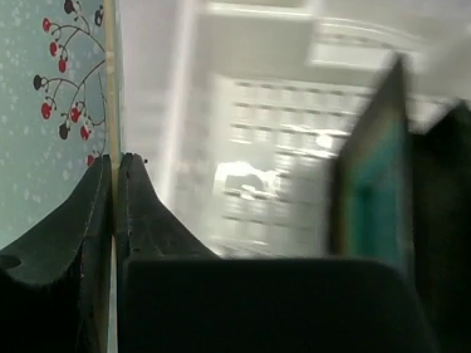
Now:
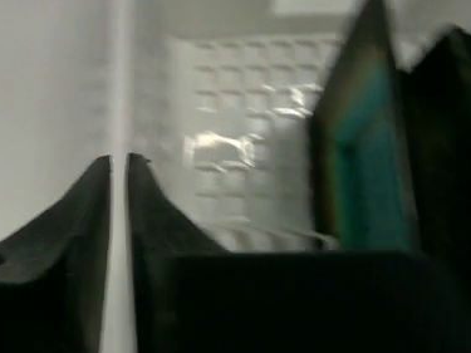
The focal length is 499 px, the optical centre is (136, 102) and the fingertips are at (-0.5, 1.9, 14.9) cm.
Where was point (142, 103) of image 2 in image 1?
[188, 129]
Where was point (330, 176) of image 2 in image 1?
[346, 214]
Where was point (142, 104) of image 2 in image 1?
[188, 130]
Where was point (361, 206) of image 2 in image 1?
[370, 245]
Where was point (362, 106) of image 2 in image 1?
[382, 159]
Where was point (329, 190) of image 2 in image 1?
[344, 227]
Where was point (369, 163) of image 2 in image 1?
[382, 207]
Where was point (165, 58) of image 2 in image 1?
[207, 90]
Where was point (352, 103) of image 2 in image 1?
[373, 151]
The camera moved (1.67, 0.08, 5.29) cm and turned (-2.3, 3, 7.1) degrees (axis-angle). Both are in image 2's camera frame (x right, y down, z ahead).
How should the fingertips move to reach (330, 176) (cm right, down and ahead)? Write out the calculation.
In image 1: (346, 214)
Lens distortion: small
With the camera's turn undone = (346, 214) rotated by (2.3, -3, -7.1) degrees = (325, 167)
Parallax in y = 167 − 176 = -9 px, too small to triangulate
Depth ≈ 34.9 cm
Right of the camera = (x − centre x) × depth / focal length = (330 − 136) × 34.9 / 499 = 13.6 cm
Down from the camera = (y − centre y) × depth / focal length = (176 − 102) × 34.9 / 499 = 5.2 cm
From the fingertips = (right, down, depth) − fingertips = (13.6, 5.2, 34.9) − (-0.5, 1.9, 14.9) = (14.1, 3.3, 20.0) cm
Between the fingers? no
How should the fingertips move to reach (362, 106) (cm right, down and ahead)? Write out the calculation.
In image 1: (382, 159)
Lens distortion: too large to triangulate
Depth ≈ 26.8 cm
Right of the camera = (x − centre x) × depth / focal length = (362 − 136) × 26.8 / 499 = 12.1 cm
Down from the camera = (y − centre y) × depth / focal length = (106 − 102) × 26.8 / 499 = 0.2 cm
From the fingertips = (right, down, depth) − fingertips = (12.1, 0.2, 26.8) − (-0.5, 1.9, 14.9) = (12.6, -1.7, 11.9) cm
Between the fingers? no
